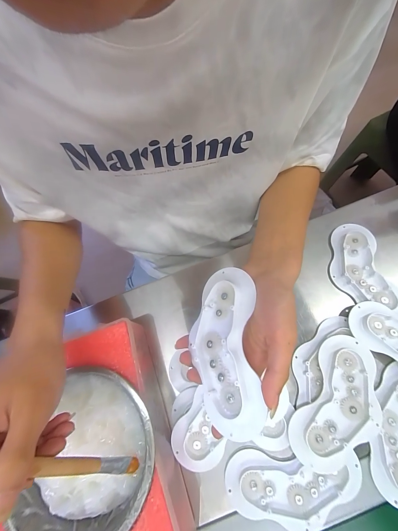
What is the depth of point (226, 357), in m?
0.211
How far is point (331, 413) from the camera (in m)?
0.248
